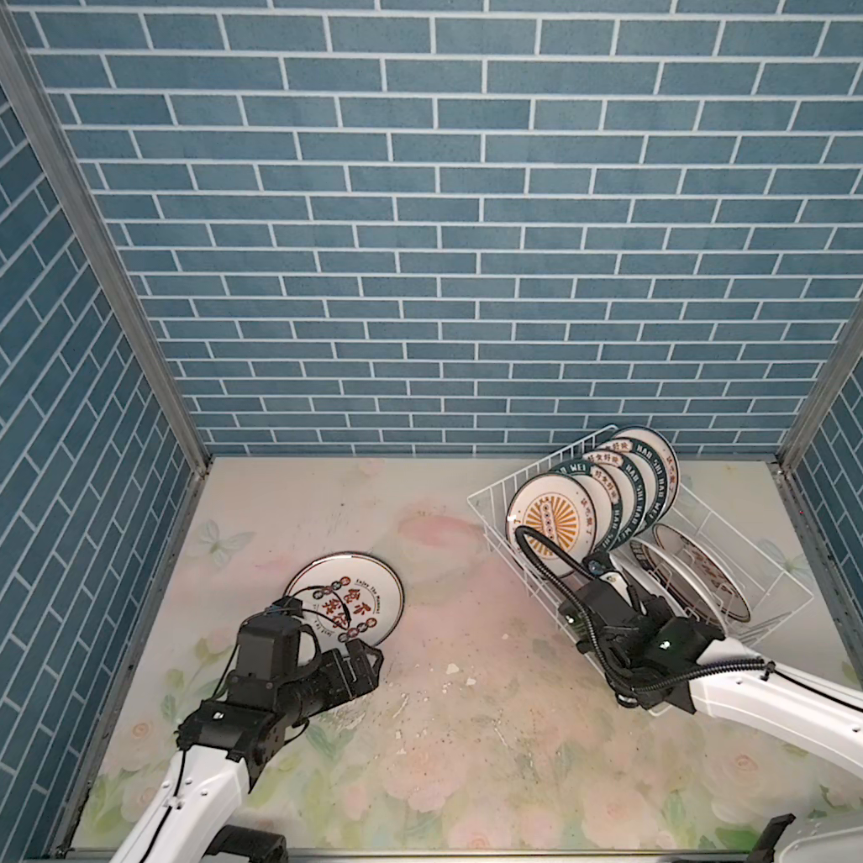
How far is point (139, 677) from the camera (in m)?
0.941
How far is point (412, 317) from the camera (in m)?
1.026
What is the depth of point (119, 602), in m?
1.002
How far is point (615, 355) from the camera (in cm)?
108.6
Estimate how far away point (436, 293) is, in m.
0.994
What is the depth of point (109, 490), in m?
0.964
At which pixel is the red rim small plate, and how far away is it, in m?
(670, 458), 1.029 m
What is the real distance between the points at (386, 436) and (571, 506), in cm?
42.9
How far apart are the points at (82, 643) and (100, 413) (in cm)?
34.5
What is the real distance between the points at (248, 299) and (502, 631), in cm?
67.7
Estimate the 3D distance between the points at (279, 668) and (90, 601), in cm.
45.4
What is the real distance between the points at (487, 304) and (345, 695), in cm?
64.5
